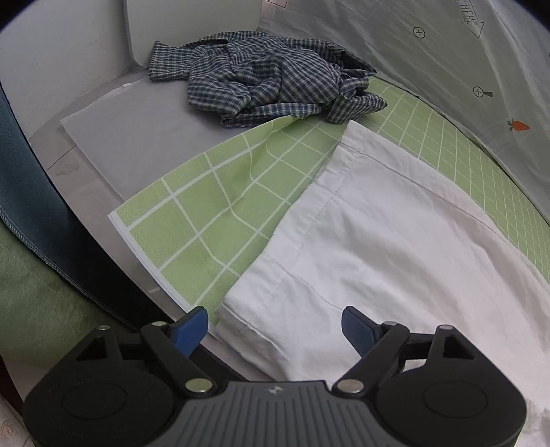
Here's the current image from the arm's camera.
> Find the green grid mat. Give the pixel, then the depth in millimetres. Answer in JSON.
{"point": [192, 219], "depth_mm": 203}
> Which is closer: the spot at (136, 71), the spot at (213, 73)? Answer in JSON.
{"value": "spot at (213, 73)"}
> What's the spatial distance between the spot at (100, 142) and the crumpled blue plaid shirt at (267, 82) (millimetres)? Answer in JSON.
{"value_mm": 240}
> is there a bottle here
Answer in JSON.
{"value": false}
